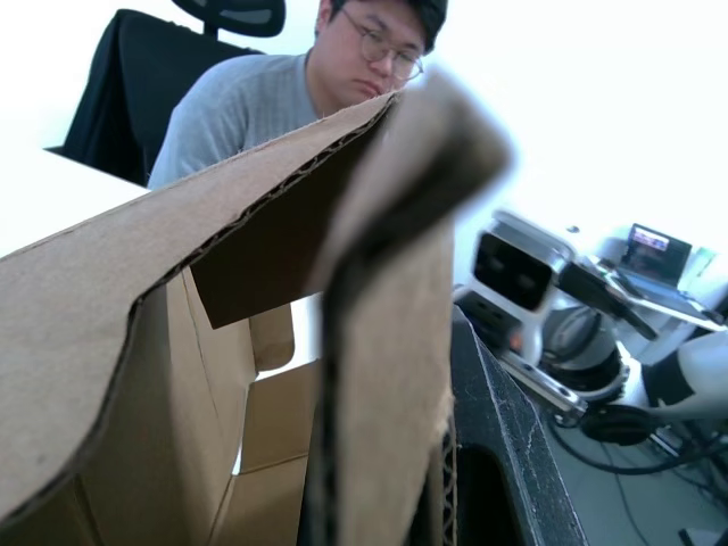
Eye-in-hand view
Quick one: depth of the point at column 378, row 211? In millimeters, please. ~91 mm
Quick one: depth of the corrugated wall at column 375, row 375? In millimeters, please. ~82 mm
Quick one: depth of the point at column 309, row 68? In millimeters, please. ~808 mm
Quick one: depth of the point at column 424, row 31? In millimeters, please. ~742 mm
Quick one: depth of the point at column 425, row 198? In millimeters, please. ~91 mm
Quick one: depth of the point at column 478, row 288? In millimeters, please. ~240 mm
